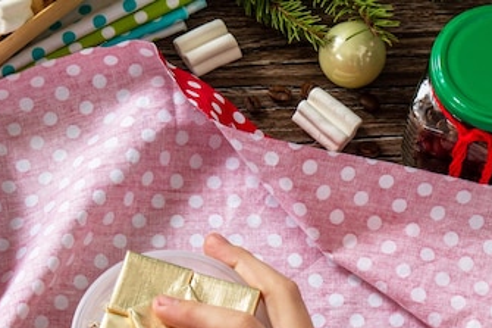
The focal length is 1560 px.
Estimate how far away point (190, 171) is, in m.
0.836
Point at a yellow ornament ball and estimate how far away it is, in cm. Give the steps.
Position in the image: (351, 55)
Endpoints: (344, 22), (360, 86)
Apparent size = sqrt((360 - 344)^2 + (86 - 22)^2) = 66 px
Real size ≈ 3.5 cm
Distance = focal length * real size / apparent size = 1560 * 3.5 / 66 = 82.7 cm
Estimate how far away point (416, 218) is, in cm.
80.9
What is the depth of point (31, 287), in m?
0.804
